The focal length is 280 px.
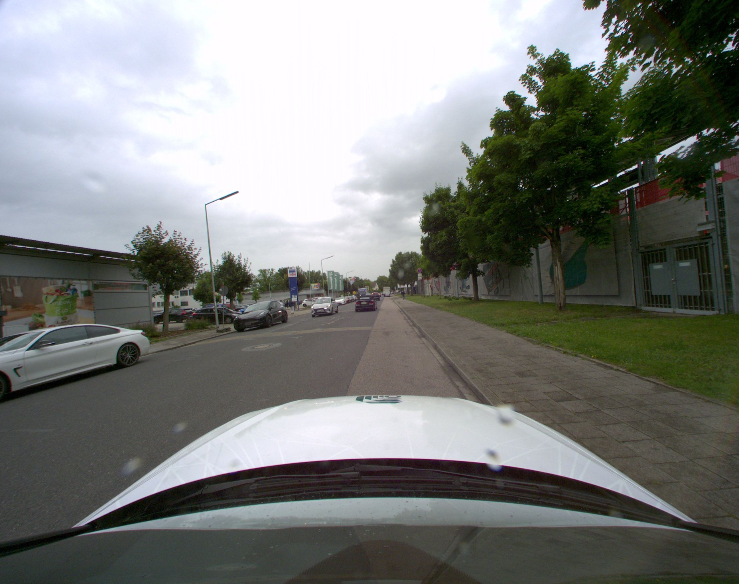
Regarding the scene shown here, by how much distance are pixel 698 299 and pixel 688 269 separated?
88 centimetres

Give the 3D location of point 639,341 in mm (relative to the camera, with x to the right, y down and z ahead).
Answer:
(4818, 922, 5025)

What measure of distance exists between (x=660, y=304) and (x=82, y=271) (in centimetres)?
2624

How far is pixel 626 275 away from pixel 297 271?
135ft

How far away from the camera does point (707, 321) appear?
6.09 meters

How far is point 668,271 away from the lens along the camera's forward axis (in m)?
8.44

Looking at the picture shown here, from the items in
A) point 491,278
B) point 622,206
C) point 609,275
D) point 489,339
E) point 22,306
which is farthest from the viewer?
point 491,278

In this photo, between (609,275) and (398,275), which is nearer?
(609,275)

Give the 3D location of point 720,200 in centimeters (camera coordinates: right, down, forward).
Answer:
(877, -224, 702)

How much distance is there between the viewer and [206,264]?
720 inches

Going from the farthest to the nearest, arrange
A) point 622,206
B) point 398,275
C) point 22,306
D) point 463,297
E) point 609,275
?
point 398,275 → point 463,297 → point 22,306 → point 609,275 → point 622,206

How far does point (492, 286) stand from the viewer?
2258 centimetres

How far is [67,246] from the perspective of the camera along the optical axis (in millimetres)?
13478

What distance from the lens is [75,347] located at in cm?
659

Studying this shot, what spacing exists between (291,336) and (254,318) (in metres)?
5.87

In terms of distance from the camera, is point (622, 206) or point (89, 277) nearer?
point (622, 206)

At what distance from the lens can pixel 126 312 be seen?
17693mm

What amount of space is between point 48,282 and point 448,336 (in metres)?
19.2

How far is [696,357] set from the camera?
3.98 metres

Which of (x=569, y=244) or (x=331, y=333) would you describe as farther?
(x=569, y=244)

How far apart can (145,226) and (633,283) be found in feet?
76.7

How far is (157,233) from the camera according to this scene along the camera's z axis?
16.3 meters

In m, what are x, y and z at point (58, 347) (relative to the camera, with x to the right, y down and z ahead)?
(-7.21, 1.28, 6.31)
